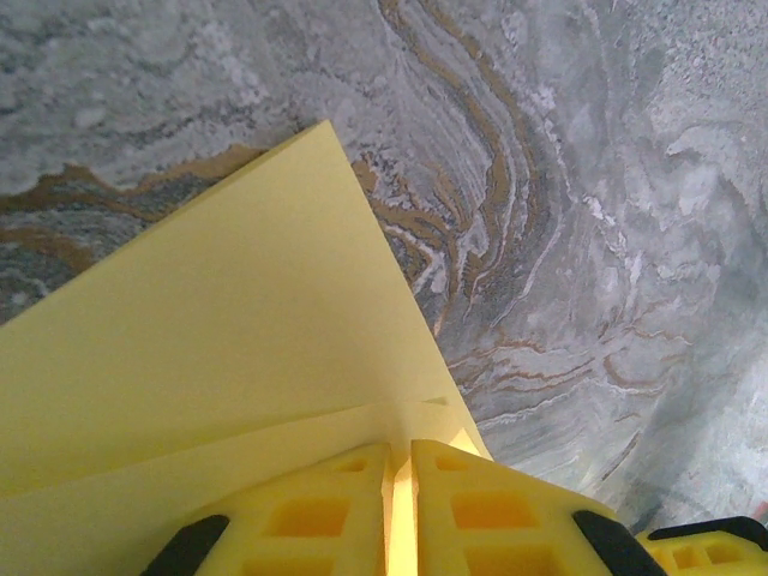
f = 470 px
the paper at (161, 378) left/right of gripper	left
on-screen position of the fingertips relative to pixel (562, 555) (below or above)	above
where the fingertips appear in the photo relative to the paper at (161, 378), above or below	below
